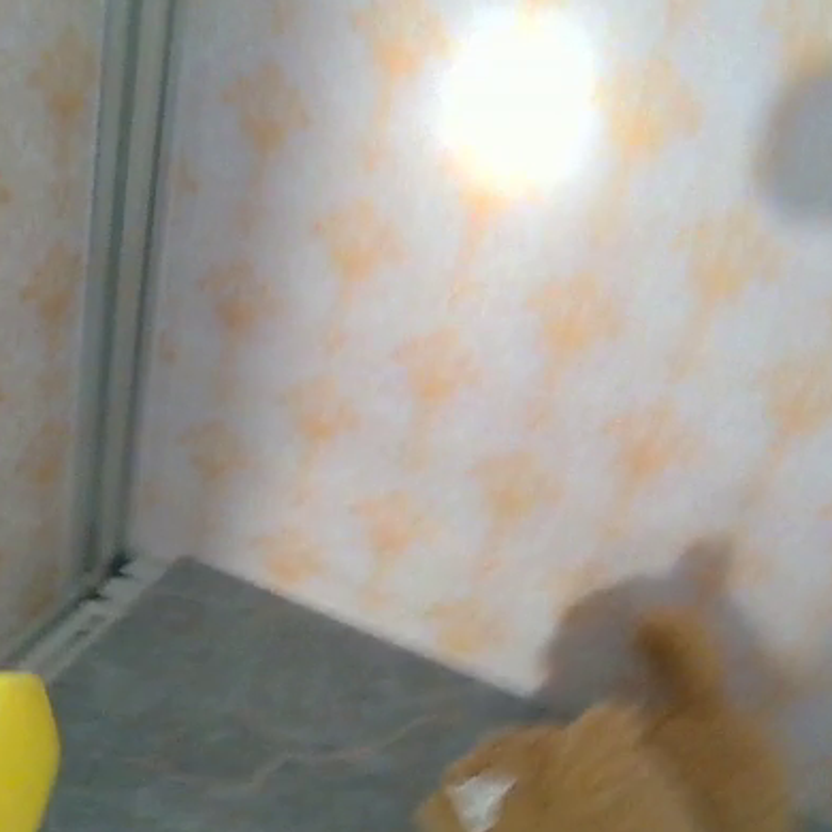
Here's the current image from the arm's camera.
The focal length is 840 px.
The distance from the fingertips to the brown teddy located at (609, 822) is 316 mm.
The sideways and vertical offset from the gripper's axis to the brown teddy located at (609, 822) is 67 mm to the right and 247 mm down.
